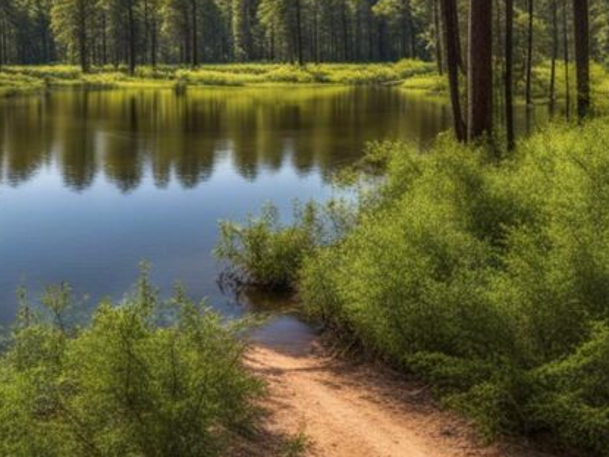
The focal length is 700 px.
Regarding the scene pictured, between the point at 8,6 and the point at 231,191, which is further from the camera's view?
the point at 8,6

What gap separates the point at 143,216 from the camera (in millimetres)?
15497

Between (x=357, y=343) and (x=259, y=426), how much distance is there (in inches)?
99.6

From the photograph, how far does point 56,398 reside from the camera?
5500 millimetres

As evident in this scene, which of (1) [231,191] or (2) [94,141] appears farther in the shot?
(2) [94,141]

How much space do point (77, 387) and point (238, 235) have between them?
6.21 metres

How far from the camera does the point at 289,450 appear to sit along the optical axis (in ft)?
19.4

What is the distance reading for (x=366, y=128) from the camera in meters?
32.5

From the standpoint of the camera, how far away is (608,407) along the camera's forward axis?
571 cm

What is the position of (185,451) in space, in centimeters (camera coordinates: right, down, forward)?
(-80, 145, 468)

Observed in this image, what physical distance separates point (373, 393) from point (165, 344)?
9.80 feet

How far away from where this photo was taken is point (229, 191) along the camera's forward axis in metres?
18.4

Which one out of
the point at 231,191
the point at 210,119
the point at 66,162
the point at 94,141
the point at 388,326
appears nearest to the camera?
the point at 388,326

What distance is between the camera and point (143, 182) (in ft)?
63.2

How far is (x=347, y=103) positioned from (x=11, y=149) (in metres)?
25.8

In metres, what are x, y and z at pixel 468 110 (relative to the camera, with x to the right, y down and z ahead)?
(3.03, -2.33, 14.55)

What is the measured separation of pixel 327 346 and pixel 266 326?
1.09 metres

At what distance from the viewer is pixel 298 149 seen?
25.9 m

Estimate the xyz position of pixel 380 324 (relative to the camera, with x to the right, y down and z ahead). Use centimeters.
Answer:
(69, 94, 758)

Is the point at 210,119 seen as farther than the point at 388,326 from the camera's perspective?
Yes

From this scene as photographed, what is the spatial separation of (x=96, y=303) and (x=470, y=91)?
8339mm

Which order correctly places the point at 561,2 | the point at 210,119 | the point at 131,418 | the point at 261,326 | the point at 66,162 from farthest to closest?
the point at 561,2
the point at 210,119
the point at 66,162
the point at 261,326
the point at 131,418

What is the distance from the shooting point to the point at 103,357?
4.65 meters
